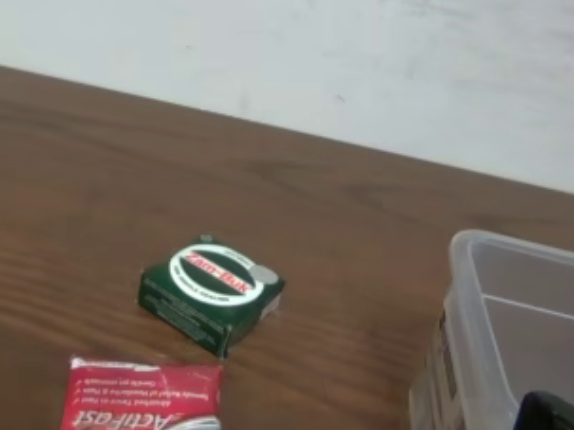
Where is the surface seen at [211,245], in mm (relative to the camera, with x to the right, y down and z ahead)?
(-48, 18, 378)

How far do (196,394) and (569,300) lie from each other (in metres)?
0.189

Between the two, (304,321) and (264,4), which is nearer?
(304,321)

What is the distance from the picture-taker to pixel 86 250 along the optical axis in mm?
387

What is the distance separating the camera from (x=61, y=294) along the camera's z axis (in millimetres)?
348

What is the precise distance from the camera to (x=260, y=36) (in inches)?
22.78

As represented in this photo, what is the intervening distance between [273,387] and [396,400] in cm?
6.8

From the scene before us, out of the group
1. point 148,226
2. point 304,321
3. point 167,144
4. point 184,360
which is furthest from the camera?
point 167,144

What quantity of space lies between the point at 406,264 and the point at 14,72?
42.9cm

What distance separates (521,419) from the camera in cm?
9.9

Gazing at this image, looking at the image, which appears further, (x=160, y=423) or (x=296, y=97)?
(x=296, y=97)

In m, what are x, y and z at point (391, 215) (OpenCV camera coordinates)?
(0.083, 0.000, 0.522)

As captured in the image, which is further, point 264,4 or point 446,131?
point 446,131

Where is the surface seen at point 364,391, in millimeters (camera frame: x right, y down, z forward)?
(41, 96, 345)

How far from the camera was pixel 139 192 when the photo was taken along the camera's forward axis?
0.464 meters

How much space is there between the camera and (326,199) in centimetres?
51.9

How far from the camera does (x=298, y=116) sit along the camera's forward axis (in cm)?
61.7

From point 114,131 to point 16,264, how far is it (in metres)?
0.207

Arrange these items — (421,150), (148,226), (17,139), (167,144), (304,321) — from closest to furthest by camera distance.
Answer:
(304,321) < (148,226) < (17,139) < (167,144) < (421,150)

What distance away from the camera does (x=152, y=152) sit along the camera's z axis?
1.714ft

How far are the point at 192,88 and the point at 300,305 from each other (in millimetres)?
301

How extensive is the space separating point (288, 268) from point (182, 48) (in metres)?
0.276

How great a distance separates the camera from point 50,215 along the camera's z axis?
41.0cm
